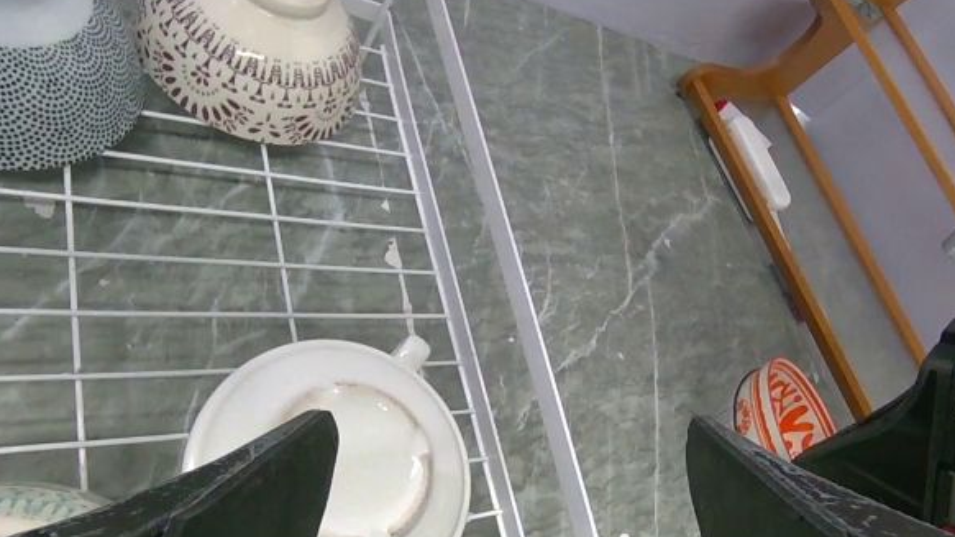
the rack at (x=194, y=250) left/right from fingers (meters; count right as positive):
-0.17
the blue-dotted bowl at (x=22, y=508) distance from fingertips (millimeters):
154
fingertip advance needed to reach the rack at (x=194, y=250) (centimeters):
17
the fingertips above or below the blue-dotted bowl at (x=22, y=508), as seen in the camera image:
above
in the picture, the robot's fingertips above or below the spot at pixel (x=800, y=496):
above
